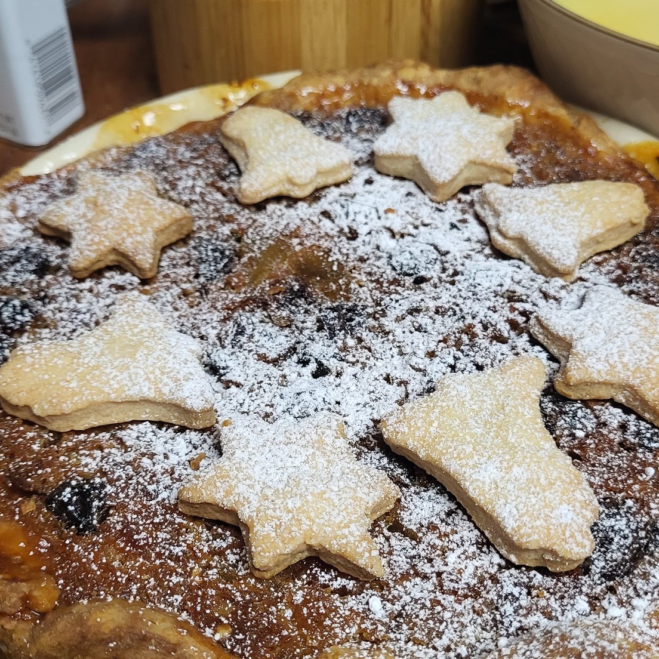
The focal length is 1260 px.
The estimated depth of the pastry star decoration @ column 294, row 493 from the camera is 349 mm.
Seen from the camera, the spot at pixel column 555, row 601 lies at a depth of 345 mm.
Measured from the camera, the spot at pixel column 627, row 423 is 379 mm away.
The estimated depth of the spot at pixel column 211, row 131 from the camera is 467 mm.
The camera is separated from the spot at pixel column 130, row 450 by 373 mm.
